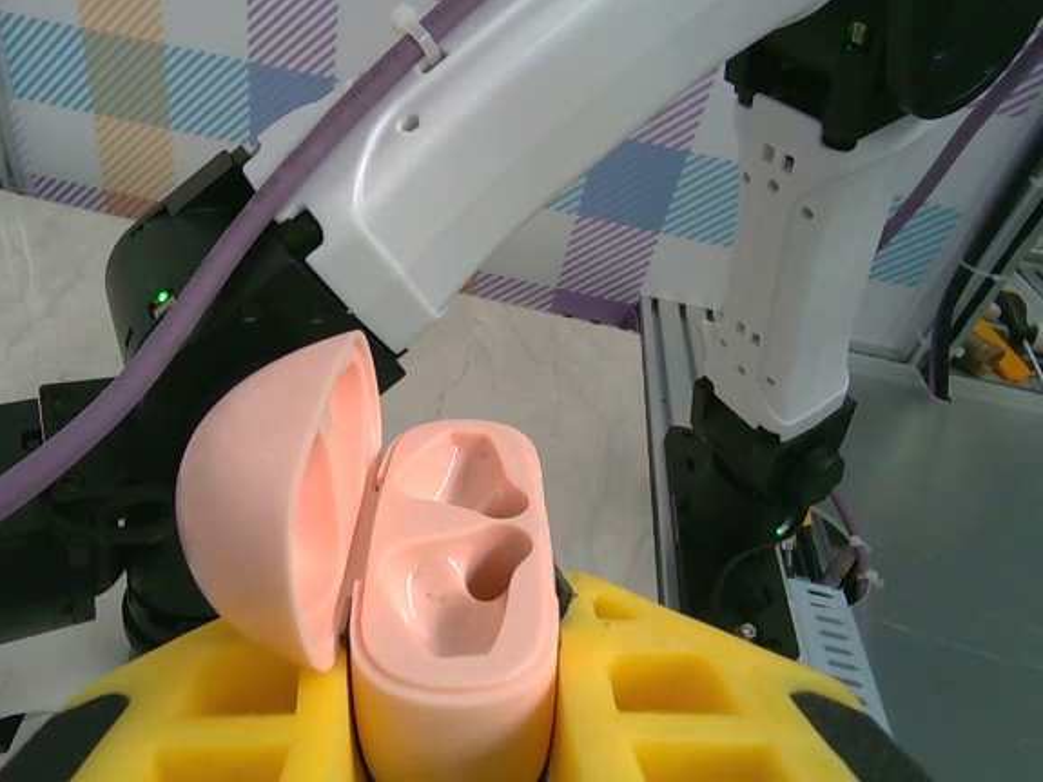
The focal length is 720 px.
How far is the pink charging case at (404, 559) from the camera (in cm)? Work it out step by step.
True size ≈ 4.4 cm
Edges: (237, 384), (552, 714)
Apparent size = √((552 - 237)² + (714 - 384)²) = 456 px
Distance = focal length × true size / apparent size = 720 × 4.4 / 456 = 6.9 cm
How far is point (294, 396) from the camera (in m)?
0.072
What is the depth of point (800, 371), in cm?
36.8
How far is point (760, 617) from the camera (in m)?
0.450
